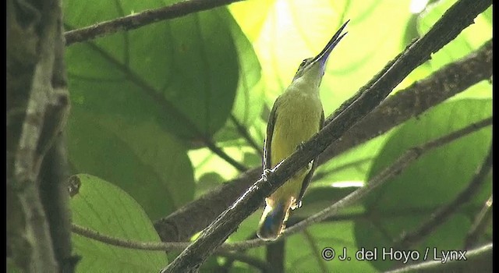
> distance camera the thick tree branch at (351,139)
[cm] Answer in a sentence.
The camera sees the thick tree branch at (351,139) at a depth of 60.3 cm.
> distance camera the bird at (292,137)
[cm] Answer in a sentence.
The camera sees the bird at (292,137) at a depth of 57.5 cm.
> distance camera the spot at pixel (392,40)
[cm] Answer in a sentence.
The camera sees the spot at pixel (392,40) at a depth of 62.3 cm.
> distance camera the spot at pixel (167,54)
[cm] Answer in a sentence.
The camera sees the spot at pixel (167,54) at a depth of 58.5 cm.
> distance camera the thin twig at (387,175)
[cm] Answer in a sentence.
The camera sees the thin twig at (387,175) at a depth of 55.6 cm.
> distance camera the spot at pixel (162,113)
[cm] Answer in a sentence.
The camera sees the spot at pixel (162,113) at a depth of 59.7 cm.
